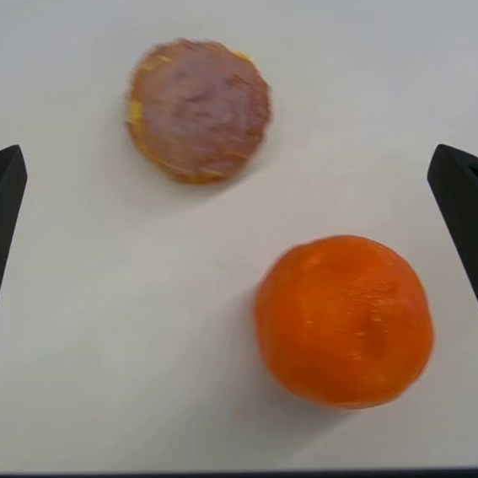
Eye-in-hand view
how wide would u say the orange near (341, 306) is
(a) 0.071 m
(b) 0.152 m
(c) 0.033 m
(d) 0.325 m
a
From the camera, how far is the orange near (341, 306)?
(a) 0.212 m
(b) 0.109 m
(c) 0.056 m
a
